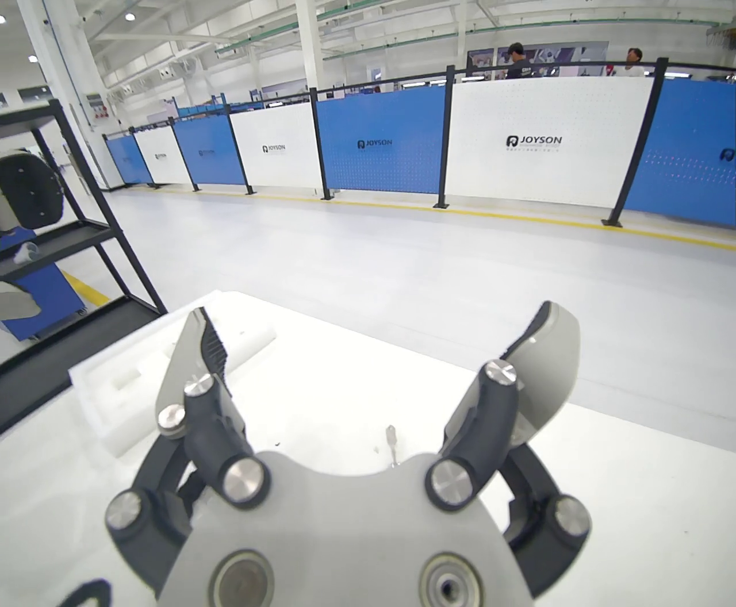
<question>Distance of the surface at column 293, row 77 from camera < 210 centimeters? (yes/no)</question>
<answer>no</answer>
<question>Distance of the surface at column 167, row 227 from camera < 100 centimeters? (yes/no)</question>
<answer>no</answer>
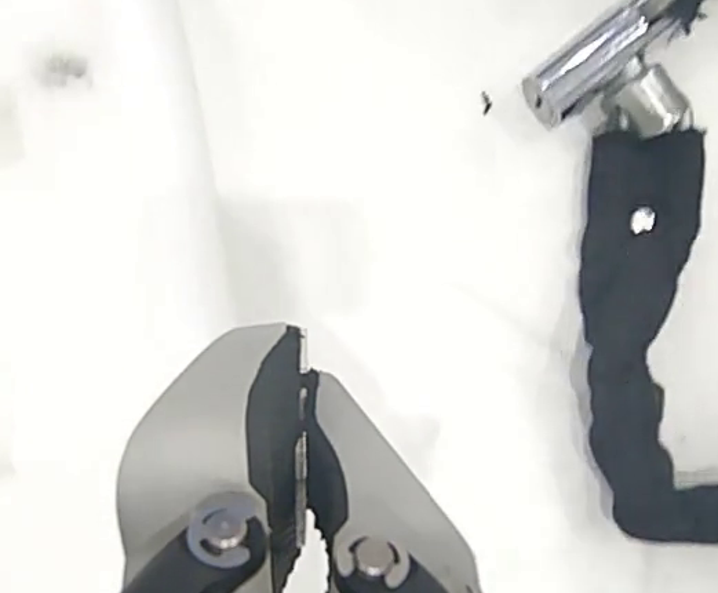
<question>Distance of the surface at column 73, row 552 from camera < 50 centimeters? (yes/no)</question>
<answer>yes</answer>
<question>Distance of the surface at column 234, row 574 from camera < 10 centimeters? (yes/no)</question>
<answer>yes</answer>
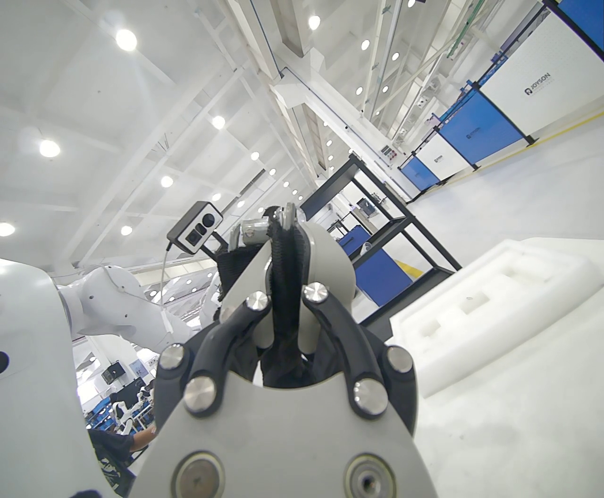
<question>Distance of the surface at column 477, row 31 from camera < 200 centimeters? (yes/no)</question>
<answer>no</answer>
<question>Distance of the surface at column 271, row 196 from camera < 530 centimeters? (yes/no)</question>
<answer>no</answer>
